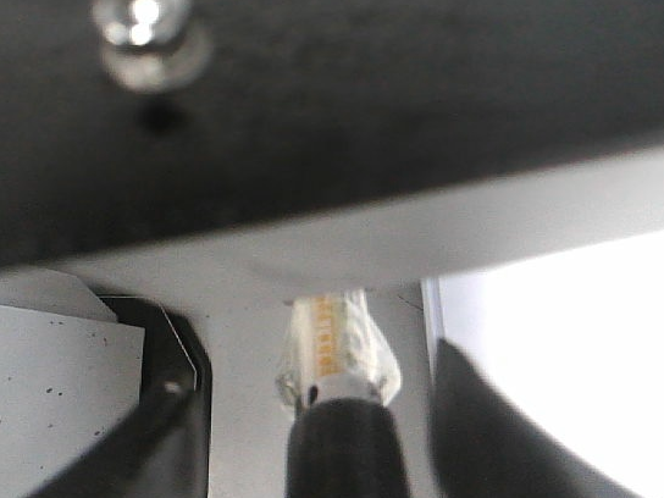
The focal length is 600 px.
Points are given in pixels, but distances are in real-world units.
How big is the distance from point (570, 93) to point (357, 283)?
0.083 meters

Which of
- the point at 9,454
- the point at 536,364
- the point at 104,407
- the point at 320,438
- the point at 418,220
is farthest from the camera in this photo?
the point at 104,407

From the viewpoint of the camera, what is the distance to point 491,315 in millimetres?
437

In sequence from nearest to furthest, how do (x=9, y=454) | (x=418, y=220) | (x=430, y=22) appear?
(x=430, y=22) < (x=418, y=220) < (x=9, y=454)

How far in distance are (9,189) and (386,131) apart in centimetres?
9.2

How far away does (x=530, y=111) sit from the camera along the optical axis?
0.440 feet

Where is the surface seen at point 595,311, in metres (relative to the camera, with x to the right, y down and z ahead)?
(0.159, 0.038, 0.374)

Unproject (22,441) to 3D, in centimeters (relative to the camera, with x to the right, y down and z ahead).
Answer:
(-32.6, 20.2, 62.8)

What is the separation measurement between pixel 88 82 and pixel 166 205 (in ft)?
0.121

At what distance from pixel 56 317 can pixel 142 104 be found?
64.4 centimetres

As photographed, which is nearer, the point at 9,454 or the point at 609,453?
the point at 609,453

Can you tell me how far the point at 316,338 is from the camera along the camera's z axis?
13.4cm

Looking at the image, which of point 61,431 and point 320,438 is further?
point 61,431

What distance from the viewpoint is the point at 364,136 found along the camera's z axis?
0.133 metres

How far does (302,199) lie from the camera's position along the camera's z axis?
136 mm

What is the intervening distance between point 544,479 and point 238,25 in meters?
0.113

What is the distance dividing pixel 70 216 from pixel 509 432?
0.109 m

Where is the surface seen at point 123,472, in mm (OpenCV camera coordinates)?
(-27, 29, 77)

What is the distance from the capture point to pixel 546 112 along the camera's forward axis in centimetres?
13.5

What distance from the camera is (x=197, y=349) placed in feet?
3.640

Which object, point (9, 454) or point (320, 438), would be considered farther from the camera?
point (9, 454)

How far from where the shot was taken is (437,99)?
0.434 ft

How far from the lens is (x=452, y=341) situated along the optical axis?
18.27 inches
